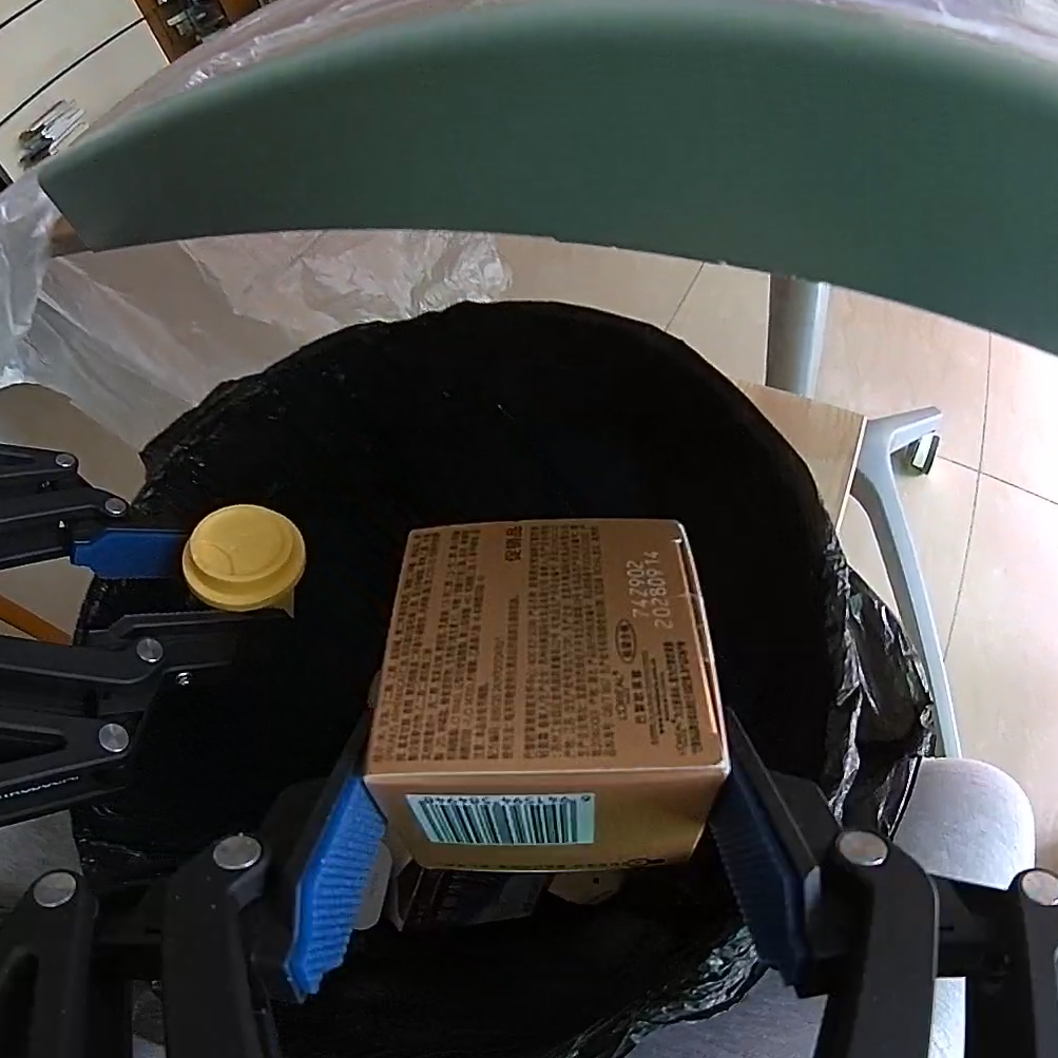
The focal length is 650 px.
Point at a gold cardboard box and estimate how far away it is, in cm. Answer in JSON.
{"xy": [551, 660], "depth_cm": 10.5}
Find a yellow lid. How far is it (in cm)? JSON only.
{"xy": [242, 558], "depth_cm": 16.1}
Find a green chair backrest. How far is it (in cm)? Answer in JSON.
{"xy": [688, 135], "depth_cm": 6.7}
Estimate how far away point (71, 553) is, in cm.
14.7
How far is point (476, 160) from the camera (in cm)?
8.4
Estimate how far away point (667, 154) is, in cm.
7.1
